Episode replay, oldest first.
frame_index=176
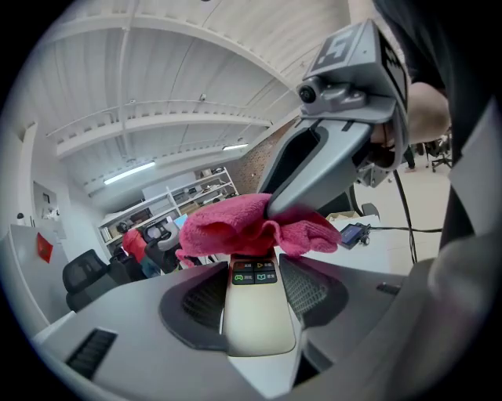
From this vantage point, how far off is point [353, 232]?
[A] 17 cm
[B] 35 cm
[B] 35 cm
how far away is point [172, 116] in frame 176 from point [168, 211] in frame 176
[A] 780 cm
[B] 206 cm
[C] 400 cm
[B] 206 cm
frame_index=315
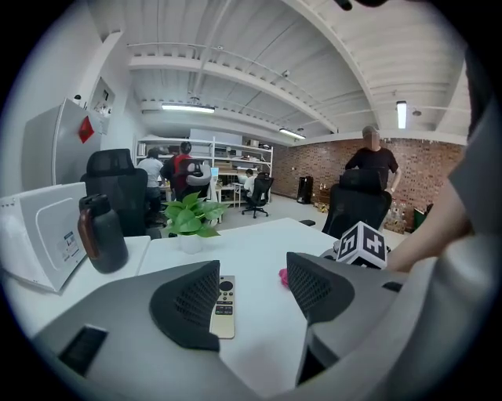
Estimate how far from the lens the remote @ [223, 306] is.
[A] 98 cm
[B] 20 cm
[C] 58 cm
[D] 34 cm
[B] 20 cm
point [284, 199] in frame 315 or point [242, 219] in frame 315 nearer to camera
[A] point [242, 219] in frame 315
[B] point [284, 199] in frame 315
[A] point [242, 219] in frame 315
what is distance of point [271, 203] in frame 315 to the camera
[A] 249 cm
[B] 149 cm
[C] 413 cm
[C] 413 cm
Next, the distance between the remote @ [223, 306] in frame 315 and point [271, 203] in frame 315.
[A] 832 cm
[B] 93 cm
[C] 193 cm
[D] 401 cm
[D] 401 cm
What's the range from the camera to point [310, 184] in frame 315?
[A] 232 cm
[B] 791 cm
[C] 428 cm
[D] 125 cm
[C] 428 cm
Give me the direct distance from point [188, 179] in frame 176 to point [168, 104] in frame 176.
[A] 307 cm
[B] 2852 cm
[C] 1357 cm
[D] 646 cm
[A] 307 cm
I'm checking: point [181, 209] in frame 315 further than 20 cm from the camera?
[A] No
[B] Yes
[B] Yes
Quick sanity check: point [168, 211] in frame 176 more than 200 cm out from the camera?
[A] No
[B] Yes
[B] Yes
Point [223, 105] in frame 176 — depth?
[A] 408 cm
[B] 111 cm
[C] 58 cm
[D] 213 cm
[D] 213 cm
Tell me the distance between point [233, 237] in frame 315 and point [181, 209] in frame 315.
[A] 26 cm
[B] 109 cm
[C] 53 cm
[A] 26 cm
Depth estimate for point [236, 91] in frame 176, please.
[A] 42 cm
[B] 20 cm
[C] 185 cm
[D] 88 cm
[C] 185 cm
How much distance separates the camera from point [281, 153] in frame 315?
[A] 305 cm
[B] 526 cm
[B] 526 cm
